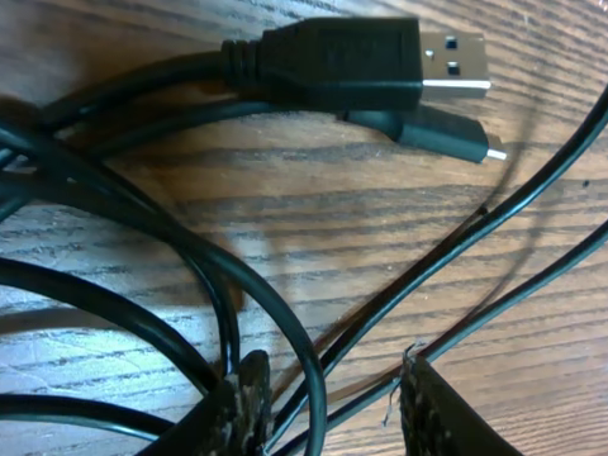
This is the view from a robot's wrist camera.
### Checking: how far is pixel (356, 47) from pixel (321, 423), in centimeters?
9

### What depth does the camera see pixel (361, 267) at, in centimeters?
12

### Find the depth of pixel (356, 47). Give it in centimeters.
7

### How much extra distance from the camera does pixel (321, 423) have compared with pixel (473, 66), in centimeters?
4

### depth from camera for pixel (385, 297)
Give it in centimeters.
12

